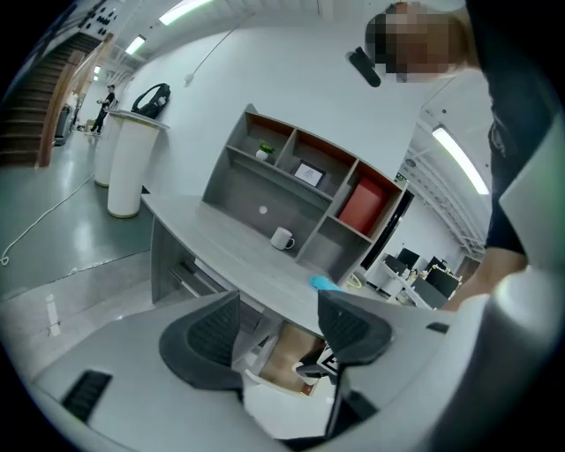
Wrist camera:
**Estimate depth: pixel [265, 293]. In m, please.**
0.352 m

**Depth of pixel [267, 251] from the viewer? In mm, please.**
595 mm

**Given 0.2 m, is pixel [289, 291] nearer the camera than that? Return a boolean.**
False

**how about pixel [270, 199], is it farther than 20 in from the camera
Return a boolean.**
True

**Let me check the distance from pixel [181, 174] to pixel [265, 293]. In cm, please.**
111.9 cm

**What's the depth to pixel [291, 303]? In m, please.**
0.365 m

